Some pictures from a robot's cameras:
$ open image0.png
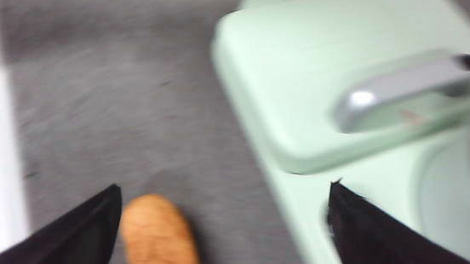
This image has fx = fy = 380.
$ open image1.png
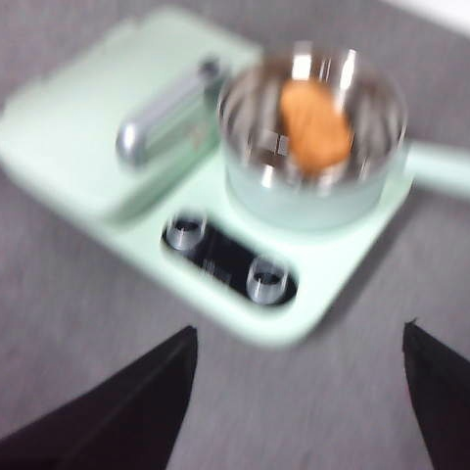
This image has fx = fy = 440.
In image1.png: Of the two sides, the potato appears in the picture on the right.
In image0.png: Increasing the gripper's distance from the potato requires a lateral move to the right.
